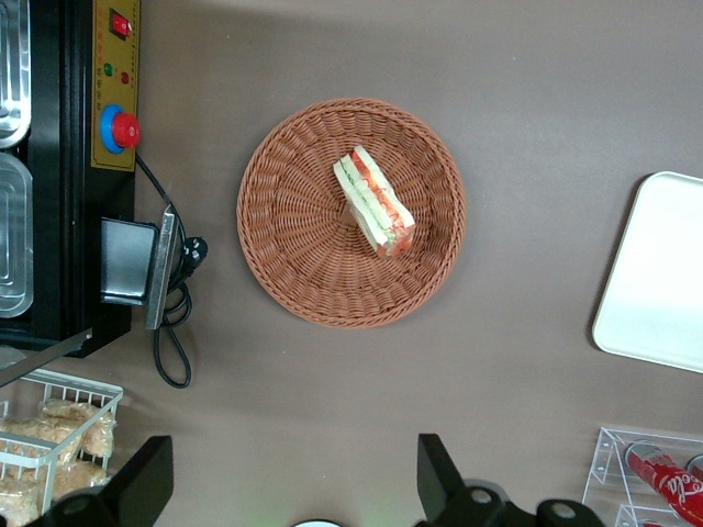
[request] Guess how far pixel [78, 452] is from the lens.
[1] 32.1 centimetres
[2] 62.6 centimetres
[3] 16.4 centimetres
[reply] [2] 62.6 centimetres
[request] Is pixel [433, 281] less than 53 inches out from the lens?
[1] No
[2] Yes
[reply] [2] Yes
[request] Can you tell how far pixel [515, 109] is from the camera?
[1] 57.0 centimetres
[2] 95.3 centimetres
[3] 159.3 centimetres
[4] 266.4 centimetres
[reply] [1] 57.0 centimetres
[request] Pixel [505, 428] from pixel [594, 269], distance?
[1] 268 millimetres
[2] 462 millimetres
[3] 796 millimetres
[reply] [1] 268 millimetres
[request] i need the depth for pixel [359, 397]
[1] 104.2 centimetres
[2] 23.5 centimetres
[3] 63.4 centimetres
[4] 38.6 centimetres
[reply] [3] 63.4 centimetres
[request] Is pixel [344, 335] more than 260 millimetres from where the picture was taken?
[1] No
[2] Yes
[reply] [2] Yes
